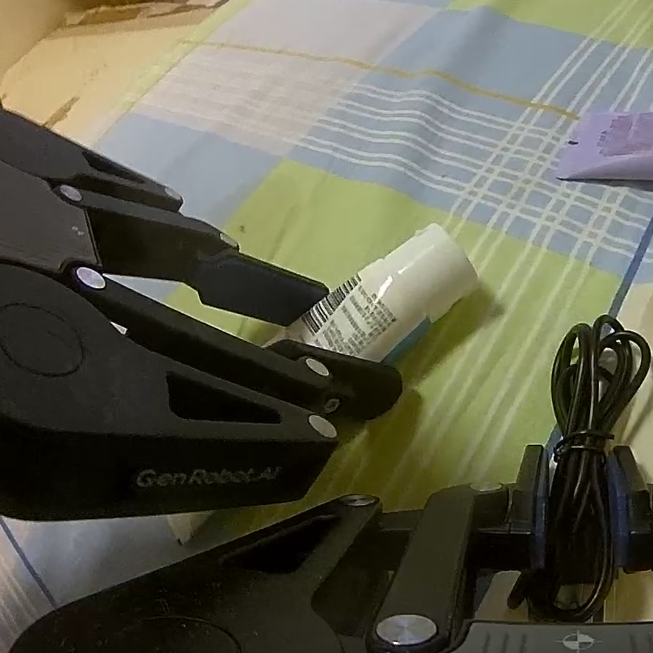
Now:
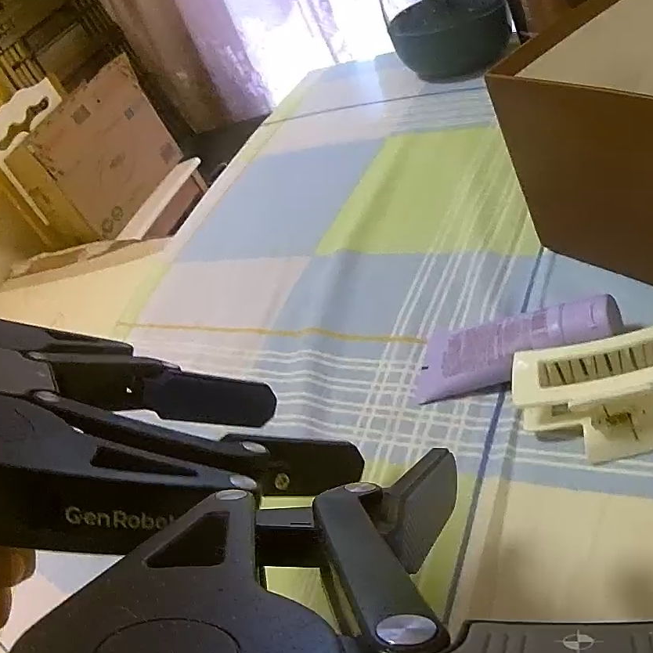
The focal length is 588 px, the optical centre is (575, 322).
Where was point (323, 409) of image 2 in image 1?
[430, 157]
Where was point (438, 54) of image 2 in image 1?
out of view
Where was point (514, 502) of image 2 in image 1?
out of view
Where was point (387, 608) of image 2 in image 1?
on the gripper
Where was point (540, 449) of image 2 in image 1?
out of view
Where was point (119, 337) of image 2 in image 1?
[179, 54]
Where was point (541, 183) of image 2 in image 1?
out of view
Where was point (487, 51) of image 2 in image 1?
out of view
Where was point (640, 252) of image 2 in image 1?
out of view
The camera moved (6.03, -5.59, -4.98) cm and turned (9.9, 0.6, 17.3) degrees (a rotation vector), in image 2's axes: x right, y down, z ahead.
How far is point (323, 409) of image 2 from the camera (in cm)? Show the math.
Same point in image 1: (430, 157)
Lens distortion: too large to triangulate
Depth by eye ≈ 30.2 cm
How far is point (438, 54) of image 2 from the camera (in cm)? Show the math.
Same point in image 1: out of view, so can't triangulate
Depth by eye ≈ 50.3 cm
